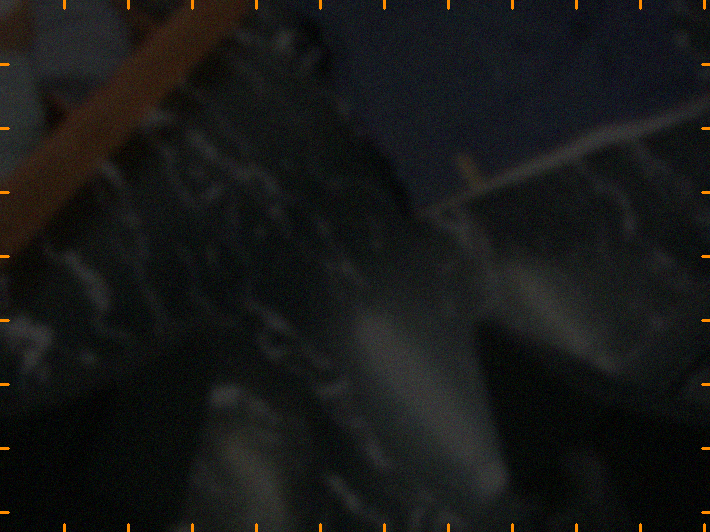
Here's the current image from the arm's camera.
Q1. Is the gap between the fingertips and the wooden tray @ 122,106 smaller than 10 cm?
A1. no

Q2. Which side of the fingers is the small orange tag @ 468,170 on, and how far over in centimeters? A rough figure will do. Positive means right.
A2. 9

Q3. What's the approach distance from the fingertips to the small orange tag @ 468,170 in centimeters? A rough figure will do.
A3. 21

